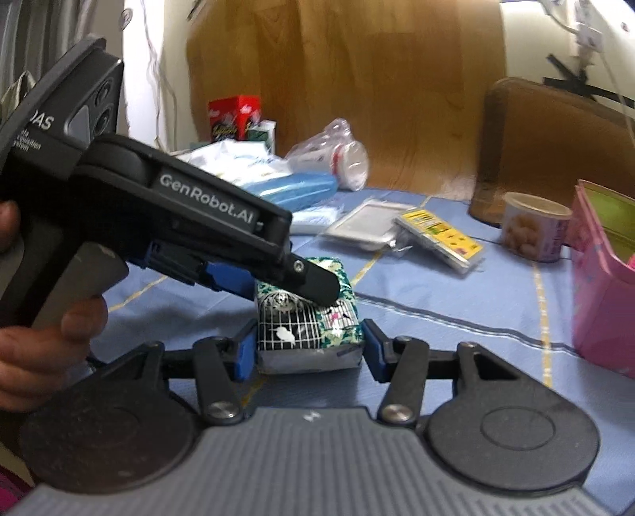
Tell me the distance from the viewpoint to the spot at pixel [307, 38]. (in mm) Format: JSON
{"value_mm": 514}
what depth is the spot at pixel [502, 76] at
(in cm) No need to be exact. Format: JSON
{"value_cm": 38}
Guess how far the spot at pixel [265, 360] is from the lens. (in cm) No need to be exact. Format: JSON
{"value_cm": 12}
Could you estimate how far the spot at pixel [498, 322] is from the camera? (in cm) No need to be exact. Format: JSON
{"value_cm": 18}
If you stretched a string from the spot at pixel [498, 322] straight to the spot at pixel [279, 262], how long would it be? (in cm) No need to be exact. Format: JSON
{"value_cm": 16}
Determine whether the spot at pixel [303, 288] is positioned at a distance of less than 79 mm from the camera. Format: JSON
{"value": false}
